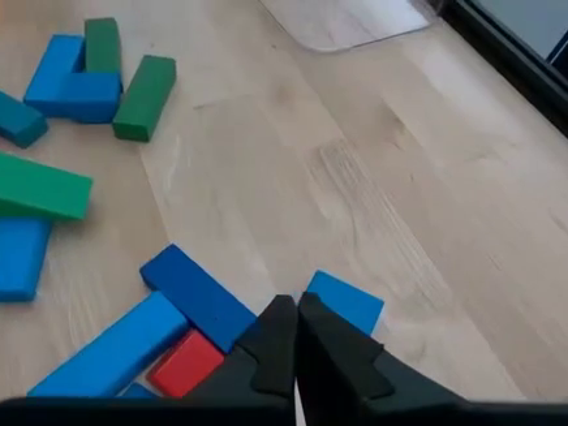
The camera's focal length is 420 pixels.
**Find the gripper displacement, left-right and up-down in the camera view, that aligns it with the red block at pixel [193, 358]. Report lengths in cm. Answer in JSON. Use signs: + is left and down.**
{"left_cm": 4.0, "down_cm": 6.3}

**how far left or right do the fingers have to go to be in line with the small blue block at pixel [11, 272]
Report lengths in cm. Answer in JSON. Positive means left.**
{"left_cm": 13.9}

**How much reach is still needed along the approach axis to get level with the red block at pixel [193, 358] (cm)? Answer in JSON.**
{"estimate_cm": 6.5}

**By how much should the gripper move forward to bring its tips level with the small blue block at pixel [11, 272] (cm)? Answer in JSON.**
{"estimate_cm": 10.1}

